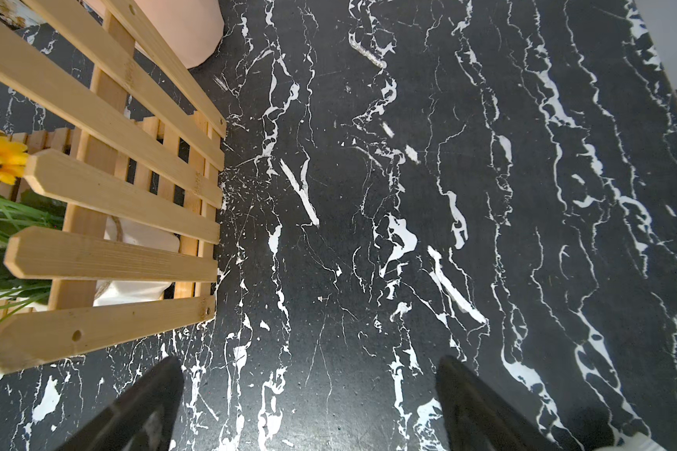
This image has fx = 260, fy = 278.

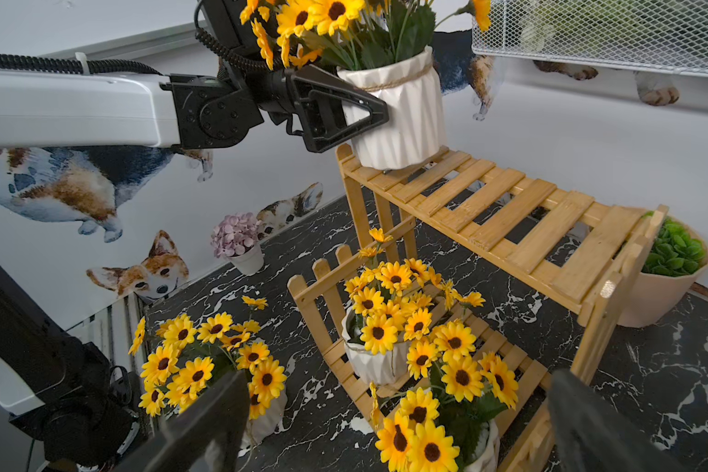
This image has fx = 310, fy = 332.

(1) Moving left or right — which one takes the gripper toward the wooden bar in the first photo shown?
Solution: left
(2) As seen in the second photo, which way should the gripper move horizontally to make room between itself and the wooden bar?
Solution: left
